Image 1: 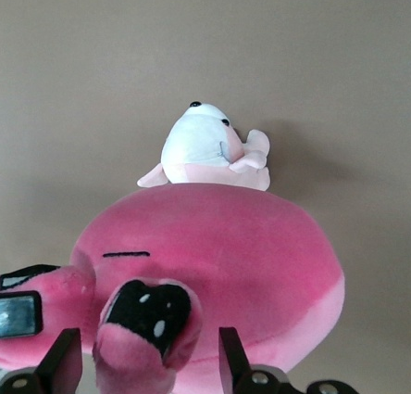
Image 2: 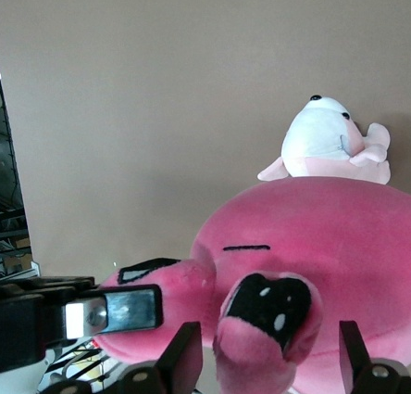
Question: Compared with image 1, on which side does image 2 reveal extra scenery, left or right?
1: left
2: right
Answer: 1

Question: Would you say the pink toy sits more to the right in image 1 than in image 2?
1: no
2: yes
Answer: 1

